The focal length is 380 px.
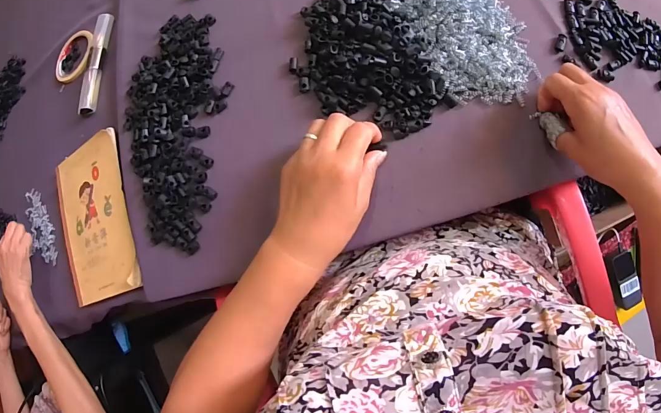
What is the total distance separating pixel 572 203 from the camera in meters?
0.342

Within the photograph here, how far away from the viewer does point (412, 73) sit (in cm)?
33.3

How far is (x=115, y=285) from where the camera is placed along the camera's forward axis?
41.9 centimetres

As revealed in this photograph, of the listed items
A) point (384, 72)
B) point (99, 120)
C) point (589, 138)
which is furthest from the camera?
point (99, 120)

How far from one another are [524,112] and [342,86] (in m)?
0.181

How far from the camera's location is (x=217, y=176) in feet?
1.265

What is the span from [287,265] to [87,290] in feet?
1.119

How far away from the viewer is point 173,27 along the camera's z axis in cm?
41.2

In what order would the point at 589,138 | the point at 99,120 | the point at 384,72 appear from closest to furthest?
1. the point at 589,138
2. the point at 384,72
3. the point at 99,120

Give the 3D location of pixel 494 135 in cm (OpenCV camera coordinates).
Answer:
(15.5, -6.8, 33.1)

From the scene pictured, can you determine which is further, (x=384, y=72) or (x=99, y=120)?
(x=99, y=120)

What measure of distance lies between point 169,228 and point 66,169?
0.246m

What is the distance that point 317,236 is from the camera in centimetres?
29.8

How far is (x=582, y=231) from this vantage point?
13.21 inches

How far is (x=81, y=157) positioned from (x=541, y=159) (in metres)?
0.580

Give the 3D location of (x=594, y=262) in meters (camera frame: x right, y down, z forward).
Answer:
(0.279, 0.064, 0.329)

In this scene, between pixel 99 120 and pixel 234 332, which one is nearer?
pixel 234 332

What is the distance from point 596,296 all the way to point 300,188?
0.330 meters

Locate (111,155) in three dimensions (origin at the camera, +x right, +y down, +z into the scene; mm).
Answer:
(-294, -63, 437)

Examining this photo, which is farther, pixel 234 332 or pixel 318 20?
pixel 318 20

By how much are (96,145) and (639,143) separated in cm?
61.9

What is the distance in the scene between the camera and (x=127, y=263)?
16.31 inches

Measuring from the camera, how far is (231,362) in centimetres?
28.6
